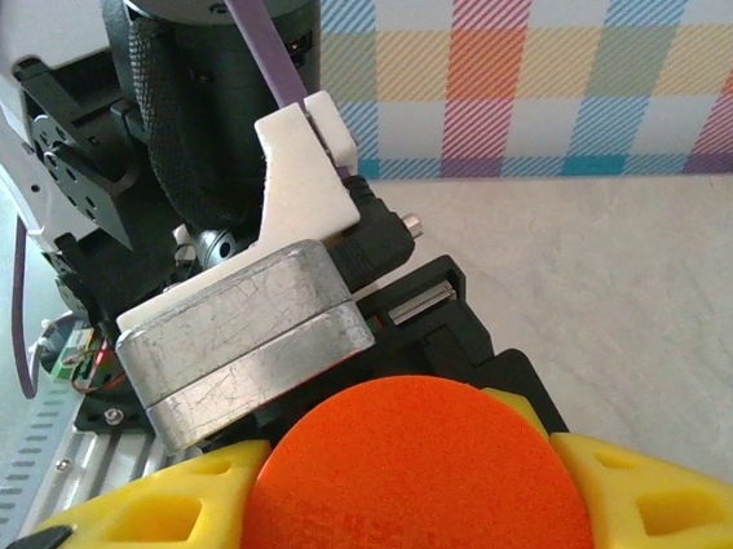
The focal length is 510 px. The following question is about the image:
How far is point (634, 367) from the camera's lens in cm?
44.8

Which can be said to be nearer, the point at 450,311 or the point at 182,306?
the point at 182,306

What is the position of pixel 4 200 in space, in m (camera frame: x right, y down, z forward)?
(-0.460, -0.094, 0.651)

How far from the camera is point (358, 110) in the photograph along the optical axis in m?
0.66

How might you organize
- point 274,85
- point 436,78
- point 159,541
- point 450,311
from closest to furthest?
point 159,541
point 274,85
point 450,311
point 436,78

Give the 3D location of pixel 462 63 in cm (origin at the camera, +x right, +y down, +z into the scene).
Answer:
(11.6, -25.4, 61.1)

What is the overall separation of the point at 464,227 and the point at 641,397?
0.839ft

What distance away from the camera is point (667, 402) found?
1.386ft

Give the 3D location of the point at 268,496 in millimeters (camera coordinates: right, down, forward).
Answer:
(-14, 31, 71)

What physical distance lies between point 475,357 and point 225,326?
8.0 centimetres

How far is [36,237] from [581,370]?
1.469 ft

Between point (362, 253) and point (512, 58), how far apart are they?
0.59 m

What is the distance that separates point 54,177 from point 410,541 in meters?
0.24

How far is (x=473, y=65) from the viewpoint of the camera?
0.61 m

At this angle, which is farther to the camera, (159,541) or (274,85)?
(274,85)

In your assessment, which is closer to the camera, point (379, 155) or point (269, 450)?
point (269, 450)

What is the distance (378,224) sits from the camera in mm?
100

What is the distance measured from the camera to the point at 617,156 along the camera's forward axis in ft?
2.31

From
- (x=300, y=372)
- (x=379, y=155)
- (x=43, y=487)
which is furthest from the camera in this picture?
(x=379, y=155)

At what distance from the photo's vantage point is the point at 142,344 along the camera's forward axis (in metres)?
0.09

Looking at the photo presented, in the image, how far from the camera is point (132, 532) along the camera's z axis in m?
0.07

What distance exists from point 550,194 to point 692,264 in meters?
0.17

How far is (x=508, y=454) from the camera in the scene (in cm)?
6.9
